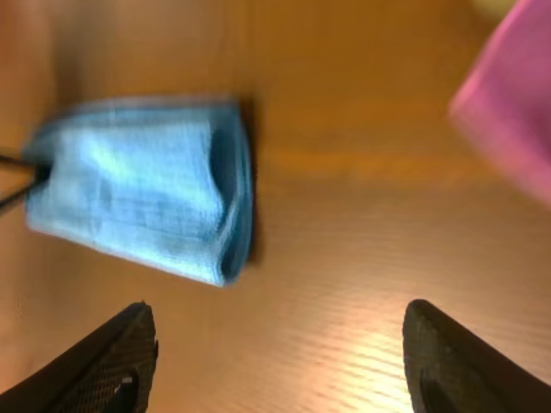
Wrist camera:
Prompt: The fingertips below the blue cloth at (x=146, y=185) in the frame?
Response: Yes.

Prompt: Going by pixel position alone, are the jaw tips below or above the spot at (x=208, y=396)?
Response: The jaw tips appear above the spot at (x=208, y=396) in the image.

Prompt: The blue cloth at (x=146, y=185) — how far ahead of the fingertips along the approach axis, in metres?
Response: Estimated 0.194 metres.

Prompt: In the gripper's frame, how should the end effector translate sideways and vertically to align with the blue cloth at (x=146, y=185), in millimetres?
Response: You'd move 92 millimetres left and 53 millimetres down.

